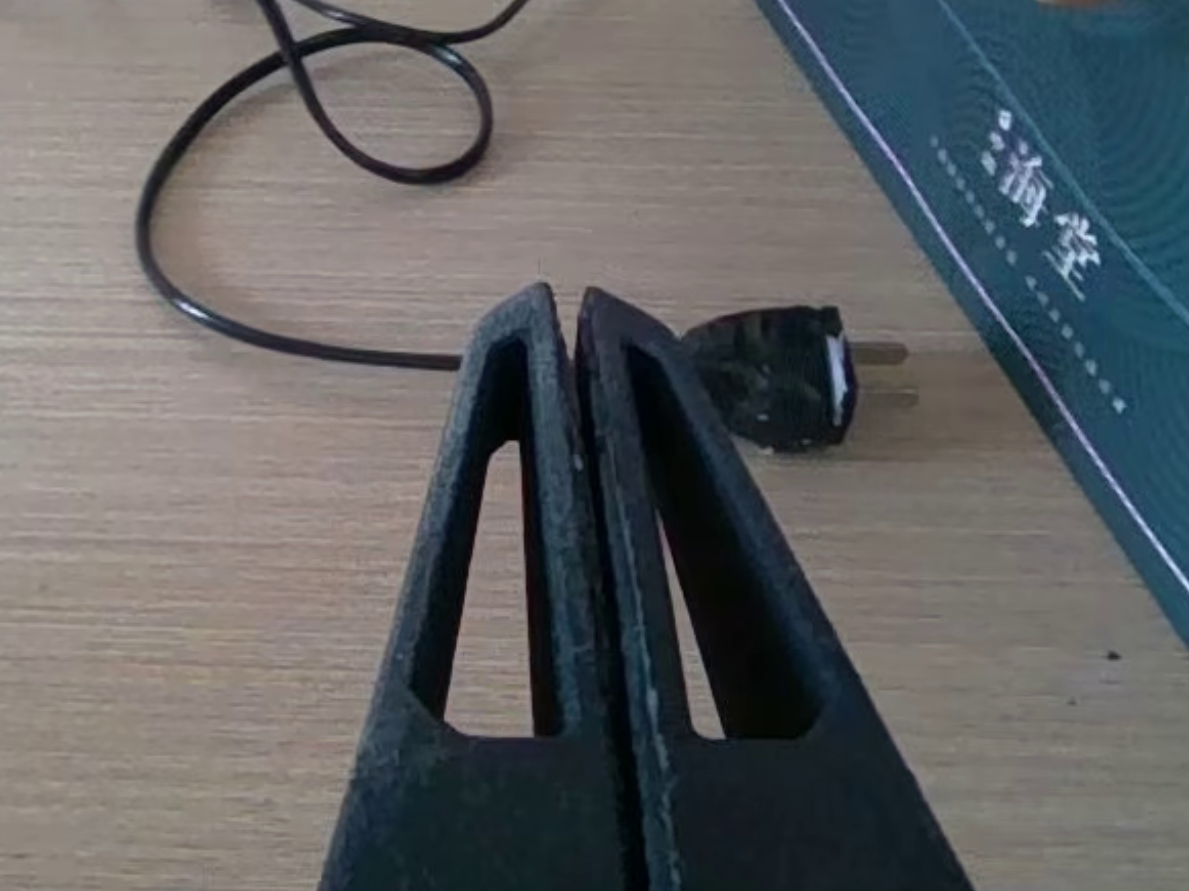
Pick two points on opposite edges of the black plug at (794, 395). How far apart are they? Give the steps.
Physical size ≈ 3.0 cm
Edges: (794, 306), (794, 451)
Size in pixels = 451 - 306 = 145 px
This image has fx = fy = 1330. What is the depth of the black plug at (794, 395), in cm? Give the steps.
Distance = focal length × physical size / size in pixels = 1330 × 3.0 / 145 = 27.5 cm
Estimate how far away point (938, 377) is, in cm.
29.4
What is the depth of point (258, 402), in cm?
28.7
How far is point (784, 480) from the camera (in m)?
0.28
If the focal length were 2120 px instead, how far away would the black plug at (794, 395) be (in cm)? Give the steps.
Distance = focal length × physical size / size in pixels = 2120 × 3.0 / 145 = 43.9 cm
